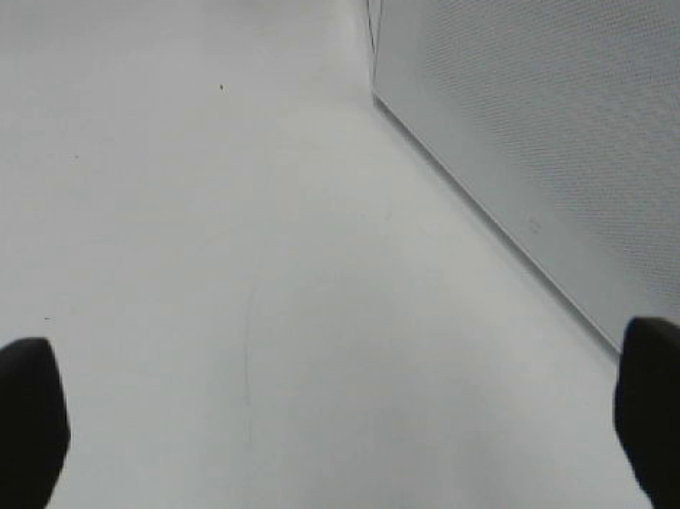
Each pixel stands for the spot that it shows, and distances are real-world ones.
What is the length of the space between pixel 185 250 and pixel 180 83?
0.555 feet

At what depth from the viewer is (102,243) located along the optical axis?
17.61 inches

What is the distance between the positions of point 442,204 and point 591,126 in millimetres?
144

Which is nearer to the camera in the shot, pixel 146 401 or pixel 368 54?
pixel 146 401

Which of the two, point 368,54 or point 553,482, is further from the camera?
point 368,54

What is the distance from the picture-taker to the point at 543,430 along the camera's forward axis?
0.38m

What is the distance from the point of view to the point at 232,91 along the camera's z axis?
547 millimetres

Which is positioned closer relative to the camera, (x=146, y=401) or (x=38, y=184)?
(x=146, y=401)

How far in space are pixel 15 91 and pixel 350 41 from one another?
26.4 cm

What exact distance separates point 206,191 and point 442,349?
0.19 m

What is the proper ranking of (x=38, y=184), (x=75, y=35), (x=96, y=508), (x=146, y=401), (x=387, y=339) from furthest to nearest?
1. (x=75, y=35)
2. (x=38, y=184)
3. (x=387, y=339)
4. (x=146, y=401)
5. (x=96, y=508)

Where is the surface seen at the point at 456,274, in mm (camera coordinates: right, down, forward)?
(72, 12, 443)

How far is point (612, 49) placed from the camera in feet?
1.06

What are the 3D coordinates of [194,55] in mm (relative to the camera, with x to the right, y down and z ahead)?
(-117, -160, 574)

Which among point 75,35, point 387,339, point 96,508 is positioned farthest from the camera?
point 75,35

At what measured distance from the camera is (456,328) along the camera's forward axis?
0.42 metres

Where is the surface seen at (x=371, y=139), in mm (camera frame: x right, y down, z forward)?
(23, -84, 519)

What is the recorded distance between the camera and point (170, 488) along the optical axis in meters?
0.35

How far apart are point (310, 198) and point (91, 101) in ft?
0.62

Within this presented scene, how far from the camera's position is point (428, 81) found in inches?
18.46

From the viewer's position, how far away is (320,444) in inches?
14.52

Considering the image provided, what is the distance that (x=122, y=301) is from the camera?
1.379 feet

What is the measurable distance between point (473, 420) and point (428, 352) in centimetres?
4.6
